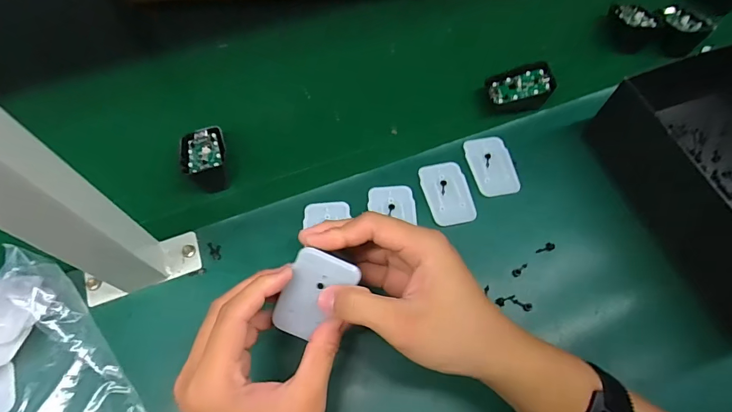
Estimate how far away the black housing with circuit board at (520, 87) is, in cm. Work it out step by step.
Edges: (488, 101), (554, 78)
Actual size ≈ 8.0 cm
Size in pixels = √((554 - 488)² + (101 - 78)²) = 70 px
Focal length ≈ 410 px
Depth = focal length × actual size / size in pixels = 410 × 8.0 / 70 = 46.9 cm
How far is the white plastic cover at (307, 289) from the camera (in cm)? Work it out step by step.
Edges: (333, 255), (296, 337)
Actual size ≈ 6.1 cm
Size in pixels = √((333 - 296)² + (337 - 255)²) = 90 px
Depth = focal length × actual size / size in pixels = 410 × 6.1 / 90 = 27.8 cm
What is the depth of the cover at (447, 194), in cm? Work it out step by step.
Edges: (437, 163), (457, 224)
Actual size ≈ 6.4 cm
Size in pixels = √((457 - 437)² + (224 - 163)²) = 64 px
Depth = focal length × actual size / size in pixels = 410 × 6.4 / 64 = 41.0 cm
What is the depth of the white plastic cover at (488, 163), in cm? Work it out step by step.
Edges: (480, 138), (502, 195)
Actual size ≈ 6.4 cm
Size in pixels = √((502 - 480)² + (195 - 138)²) = 61 px
Depth = focal length × actual size / size in pixels = 410 × 6.4 / 61 = 43.0 cm
